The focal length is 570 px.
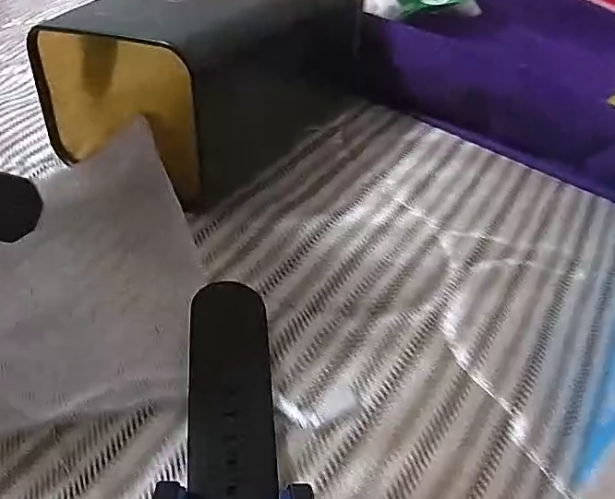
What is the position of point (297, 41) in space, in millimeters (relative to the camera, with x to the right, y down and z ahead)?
(-2, -77, 199)

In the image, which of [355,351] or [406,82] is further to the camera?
[406,82]

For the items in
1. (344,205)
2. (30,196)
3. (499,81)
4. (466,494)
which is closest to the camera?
(466,494)

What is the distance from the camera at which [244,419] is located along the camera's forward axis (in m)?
0.129

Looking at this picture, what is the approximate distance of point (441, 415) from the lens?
14.1 centimetres

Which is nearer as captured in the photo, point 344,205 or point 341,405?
point 341,405

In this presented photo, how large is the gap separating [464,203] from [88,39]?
0.145m

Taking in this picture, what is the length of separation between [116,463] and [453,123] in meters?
0.199

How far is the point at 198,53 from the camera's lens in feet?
0.522

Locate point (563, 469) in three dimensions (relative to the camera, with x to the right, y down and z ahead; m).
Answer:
(0.069, 0.054, 0.130)

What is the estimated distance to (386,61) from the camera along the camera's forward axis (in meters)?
0.244

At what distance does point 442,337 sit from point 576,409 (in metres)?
0.045

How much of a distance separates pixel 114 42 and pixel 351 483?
0.475 ft

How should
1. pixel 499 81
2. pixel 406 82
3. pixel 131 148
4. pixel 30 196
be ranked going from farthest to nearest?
pixel 406 82, pixel 499 81, pixel 131 148, pixel 30 196

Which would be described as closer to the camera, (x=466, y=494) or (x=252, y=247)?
(x=466, y=494)

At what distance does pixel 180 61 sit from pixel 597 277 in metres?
0.156

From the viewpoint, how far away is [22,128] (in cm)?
23.9

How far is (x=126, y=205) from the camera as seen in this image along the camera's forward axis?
18.4 centimetres

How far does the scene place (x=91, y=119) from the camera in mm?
191

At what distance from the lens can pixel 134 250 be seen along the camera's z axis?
0.581 feet

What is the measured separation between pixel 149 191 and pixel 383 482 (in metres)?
0.117

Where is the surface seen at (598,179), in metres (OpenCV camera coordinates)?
(0.126, -0.035, 0.223)

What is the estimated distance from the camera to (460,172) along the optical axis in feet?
0.743
